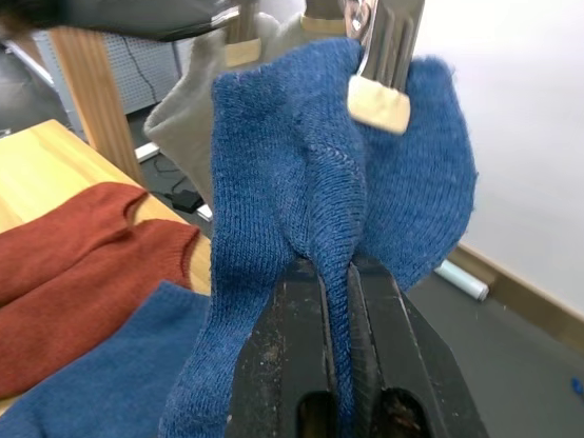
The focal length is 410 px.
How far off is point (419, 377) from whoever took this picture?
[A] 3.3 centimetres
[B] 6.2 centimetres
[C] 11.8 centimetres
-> B
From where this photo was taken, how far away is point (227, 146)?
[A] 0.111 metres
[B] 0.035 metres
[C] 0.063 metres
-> A
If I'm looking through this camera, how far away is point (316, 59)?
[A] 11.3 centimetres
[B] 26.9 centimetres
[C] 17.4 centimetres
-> A
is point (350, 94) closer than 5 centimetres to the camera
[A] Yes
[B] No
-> B
